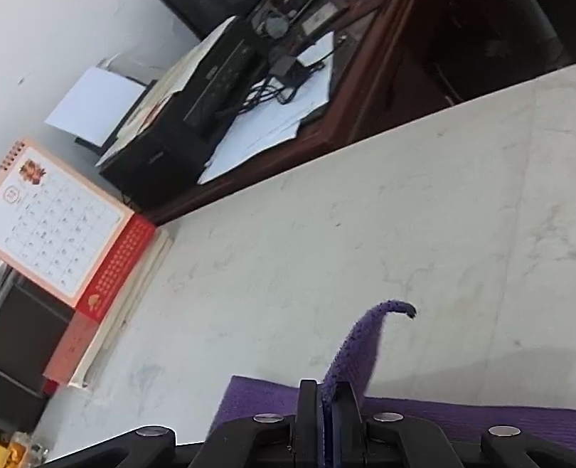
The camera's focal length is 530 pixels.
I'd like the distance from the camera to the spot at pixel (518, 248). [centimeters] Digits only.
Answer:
29.9
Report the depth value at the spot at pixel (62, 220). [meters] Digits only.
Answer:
0.703
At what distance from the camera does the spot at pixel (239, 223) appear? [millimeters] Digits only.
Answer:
634
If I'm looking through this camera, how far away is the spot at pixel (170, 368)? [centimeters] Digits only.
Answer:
53.7
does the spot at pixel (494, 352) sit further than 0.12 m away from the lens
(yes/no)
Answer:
yes
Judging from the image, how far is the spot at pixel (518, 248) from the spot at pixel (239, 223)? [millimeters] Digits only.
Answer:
389
